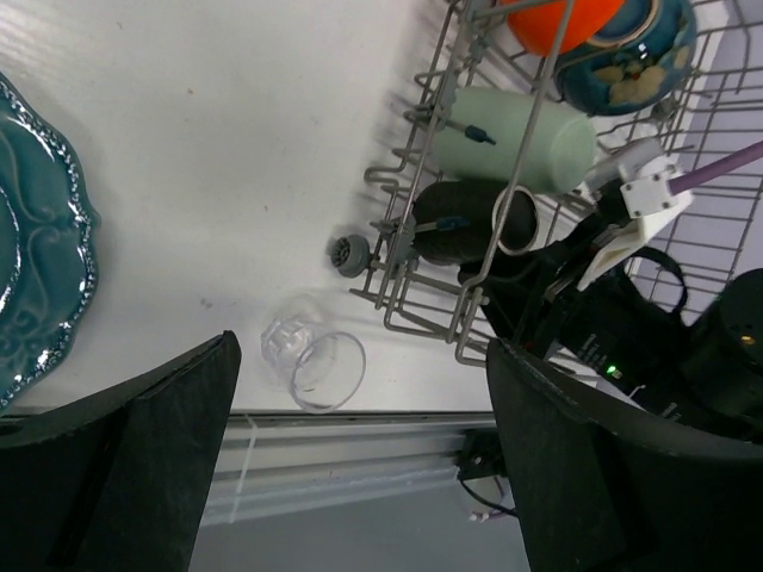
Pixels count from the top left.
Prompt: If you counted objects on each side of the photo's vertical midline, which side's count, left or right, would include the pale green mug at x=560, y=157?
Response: right

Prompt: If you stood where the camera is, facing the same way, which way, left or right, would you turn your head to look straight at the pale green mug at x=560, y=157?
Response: right

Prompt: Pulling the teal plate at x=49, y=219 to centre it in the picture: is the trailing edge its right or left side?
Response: left

